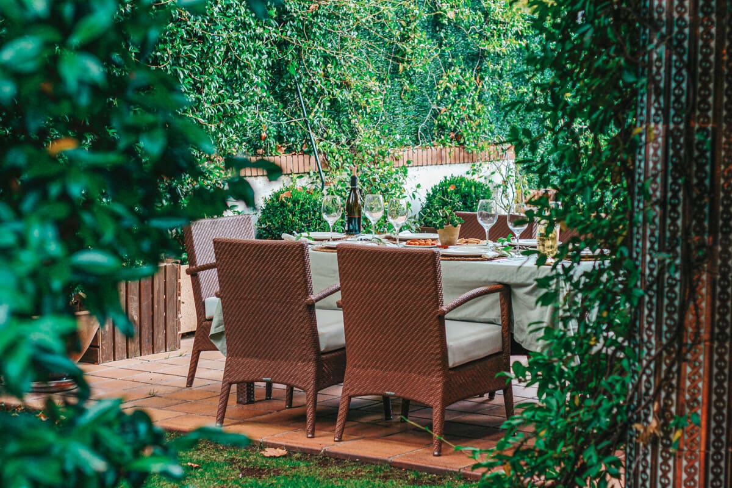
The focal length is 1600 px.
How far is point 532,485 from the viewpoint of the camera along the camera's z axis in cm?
348

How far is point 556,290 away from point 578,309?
2.9 inches

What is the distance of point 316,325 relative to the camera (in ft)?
24.6

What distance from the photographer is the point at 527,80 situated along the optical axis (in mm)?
3929

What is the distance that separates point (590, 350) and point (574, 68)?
2.23 feet

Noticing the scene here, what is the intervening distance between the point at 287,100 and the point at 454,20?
15.6 ft

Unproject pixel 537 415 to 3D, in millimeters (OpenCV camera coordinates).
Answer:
(384, 386, 3585)

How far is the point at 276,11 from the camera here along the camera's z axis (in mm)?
13644

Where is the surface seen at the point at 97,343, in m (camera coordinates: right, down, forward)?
(-1.75, 0.65, 10.43)

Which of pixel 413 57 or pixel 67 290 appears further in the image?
pixel 413 57

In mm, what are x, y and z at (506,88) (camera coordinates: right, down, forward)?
(1766, -1957, 20043)

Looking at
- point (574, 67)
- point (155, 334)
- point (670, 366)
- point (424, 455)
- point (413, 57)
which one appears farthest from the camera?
point (413, 57)

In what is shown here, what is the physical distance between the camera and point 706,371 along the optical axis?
3.19 meters

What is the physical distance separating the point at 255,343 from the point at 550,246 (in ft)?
4.97

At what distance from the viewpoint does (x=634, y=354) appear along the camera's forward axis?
10.9ft

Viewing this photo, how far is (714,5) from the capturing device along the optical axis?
3.16 m

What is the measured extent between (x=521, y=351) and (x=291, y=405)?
1266 millimetres

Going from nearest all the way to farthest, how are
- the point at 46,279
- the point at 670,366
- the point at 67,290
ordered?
the point at 46,279, the point at 67,290, the point at 670,366

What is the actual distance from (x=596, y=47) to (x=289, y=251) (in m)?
3.66

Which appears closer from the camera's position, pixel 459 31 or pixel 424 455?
pixel 424 455

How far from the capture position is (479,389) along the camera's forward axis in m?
7.25

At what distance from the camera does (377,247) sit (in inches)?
268
